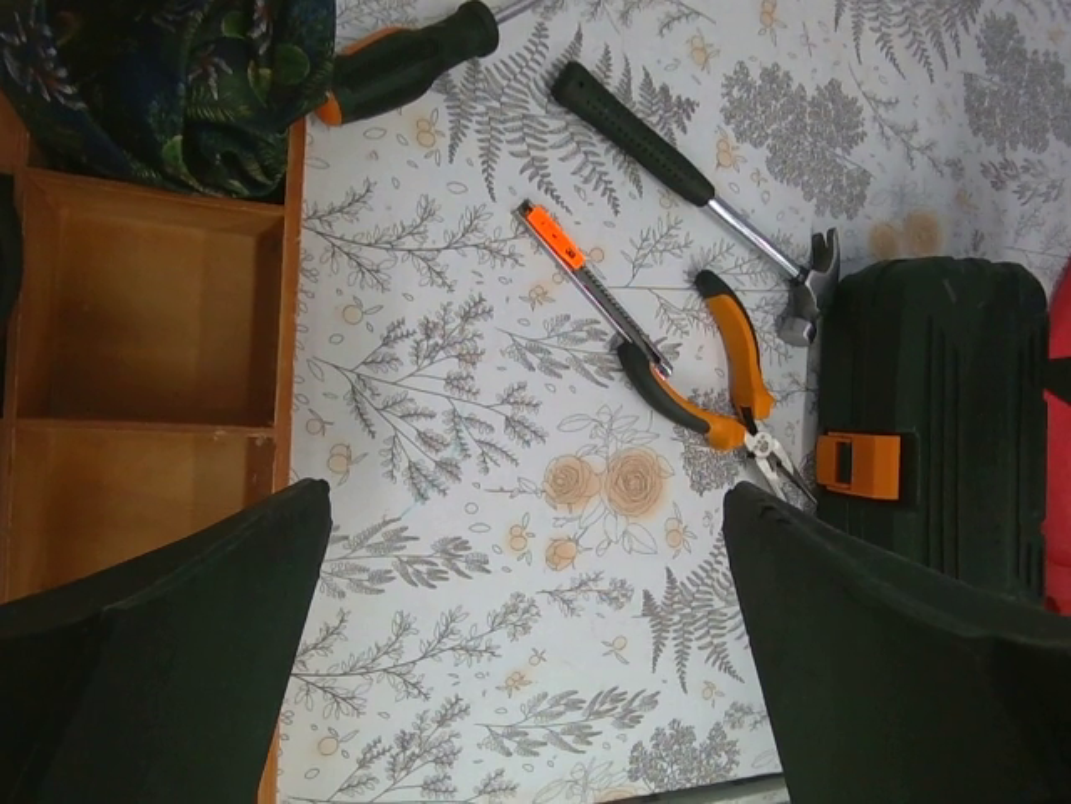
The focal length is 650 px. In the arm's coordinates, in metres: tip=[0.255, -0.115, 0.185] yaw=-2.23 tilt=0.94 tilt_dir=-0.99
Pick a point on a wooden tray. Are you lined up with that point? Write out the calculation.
Wooden tray: pixel (151, 377)
Where the gripper would land if lowered vertically: (379, 447)
Error right in the picture: about -0.094 m
Error up in the picture: about 0.031 m
Picture right, in the arm's axes = (cos(yaw), sin(yaw)) = (cos(-2.23), sin(-2.23)) = (-0.612, -0.790)
Picture up, in the arm's axes = (-sin(yaw), cos(yaw)) = (0.790, -0.612)
Move = error right * picture right + error up * picture up = -0.094 * (-0.612, -0.790) + 0.031 * (0.790, -0.612) = (0.082, 0.055) m
New position = tip + move = (0.255, -0.115) + (0.082, 0.055) = (0.337, -0.060) m
Distance to move = sqrt(0.082^2 + 0.055^2) = 0.099 m
Lined up (within 0.02 m)? 0.099 >= 0.02, so no
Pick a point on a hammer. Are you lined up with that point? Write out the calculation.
Hammer: pixel (578, 91)
Where the gripper would land if lowered vertically: (379, 447)
Error right in the picture: about 0.097 m
Error up in the picture: about 0.180 m
Picture right, in the arm's axes = (cos(yaw), sin(yaw)) = (cos(-2.23), sin(-2.23)) = (-0.612, -0.790)
Picture up, in the arm's axes = (-sin(yaw), cos(yaw)) = (0.790, -0.612)
Move = error right * picture right + error up * picture up = 0.097 * (-0.612, -0.790) + 0.180 * (0.790, -0.612) = (0.083, -0.187) m
New position = tip + move = (0.255, -0.115) + (0.083, -0.187) = (0.338, -0.302) m
Distance to move = sqrt(0.083^2 + (-0.187)^2) = 0.205 m
Lined up (within 0.02 m)? 0.205 >= 0.02, so no
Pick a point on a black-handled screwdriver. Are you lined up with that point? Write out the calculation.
Black-handled screwdriver: pixel (385, 71)
Where the gripper would land if lowered vertically: (379, 447)
Error right in the picture: about -0.004 m
Error up in the picture: about 0.163 m
Picture right, in the arm's axes = (cos(yaw), sin(yaw)) = (cos(-2.23), sin(-2.23)) = (-0.612, -0.790)
Picture up, in the arm's axes = (-sin(yaw), cos(yaw)) = (0.790, -0.612)
Move = error right * picture right + error up * picture up = -0.004 * (-0.612, -0.790) + 0.163 * (0.790, -0.612) = (0.131, -0.097) m
New position = tip + move = (0.255, -0.115) + (0.131, -0.097) = (0.386, -0.212) m
Distance to move = sqrt(0.131^2 + (-0.097)^2) = 0.163 m
Lined up (within 0.02 m)? 0.163 >= 0.02, so no
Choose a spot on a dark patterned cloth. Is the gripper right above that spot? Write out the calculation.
Dark patterned cloth: pixel (164, 92)
Where the gripper would land if lowered vertically: (379, 447)
Error right in the picture: about -0.082 m
Error up in the picture: about 0.120 m
Picture right, in the arm's axes = (cos(yaw), sin(yaw)) = (cos(-2.23), sin(-2.23)) = (-0.612, -0.790)
Picture up, in the arm's axes = (-sin(yaw), cos(yaw)) = (0.790, -0.612)
Move = error right * picture right + error up * picture up = -0.082 * (-0.612, -0.790) + 0.120 * (0.790, -0.612) = (0.145, -0.009) m
New position = tip + move = (0.255, -0.115) + (0.145, -0.009) = (0.400, -0.124) m
Distance to move = sqrt(0.145^2 + (-0.009)^2) = 0.145 m
Lined up (within 0.02 m)? 0.145 >= 0.02, so no
